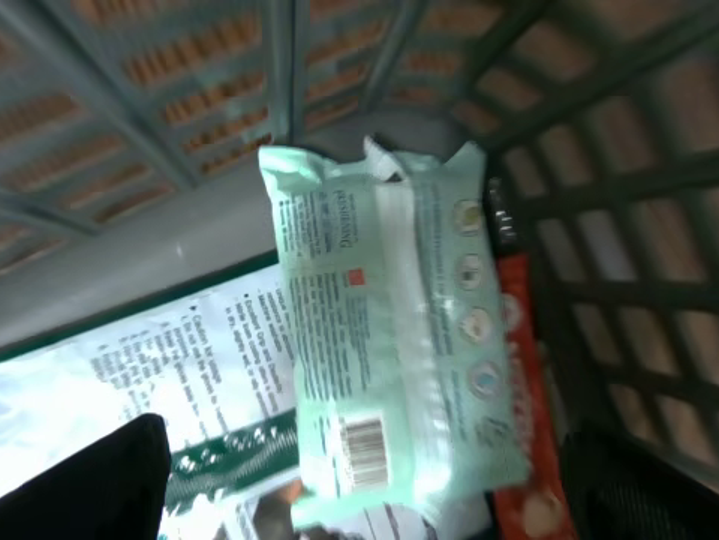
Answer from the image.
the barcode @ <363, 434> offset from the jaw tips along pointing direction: 2 inches
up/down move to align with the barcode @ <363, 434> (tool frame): 2 inches down
